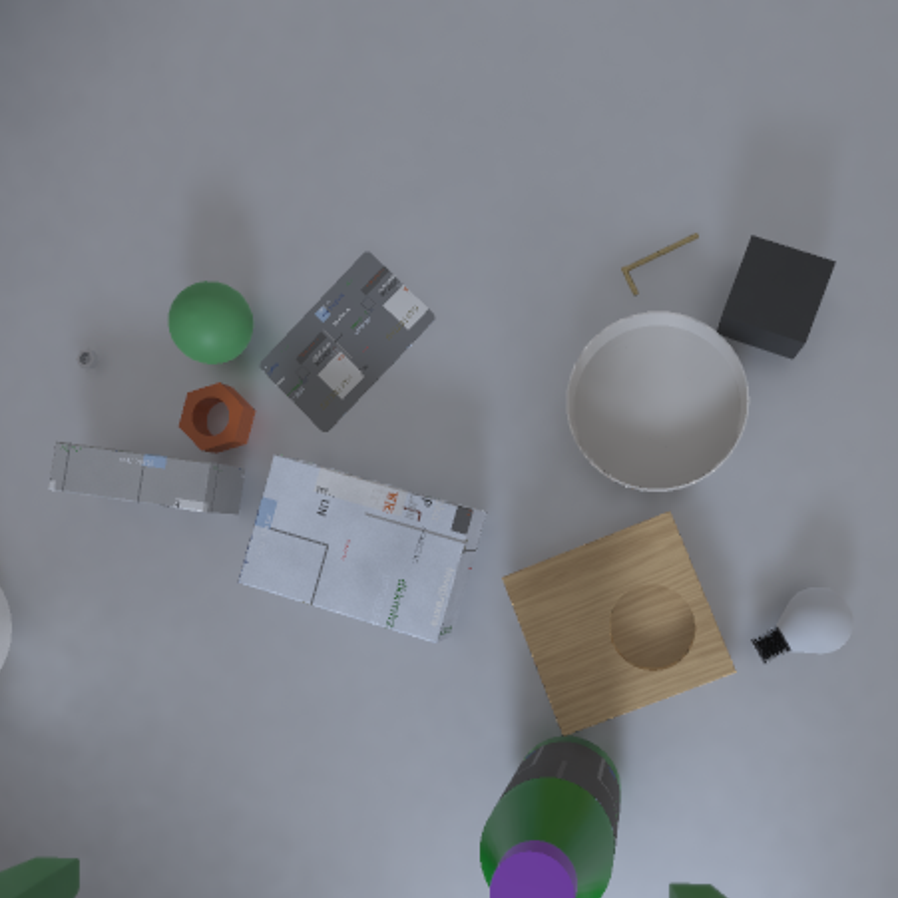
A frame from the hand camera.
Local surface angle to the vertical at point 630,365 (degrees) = 90
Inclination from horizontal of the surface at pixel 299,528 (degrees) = 0
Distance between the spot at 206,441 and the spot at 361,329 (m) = 0.100
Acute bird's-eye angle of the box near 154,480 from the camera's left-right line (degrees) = 8
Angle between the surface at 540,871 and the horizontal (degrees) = 0
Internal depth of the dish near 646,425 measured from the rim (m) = 0.021
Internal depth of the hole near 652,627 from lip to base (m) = 0.011
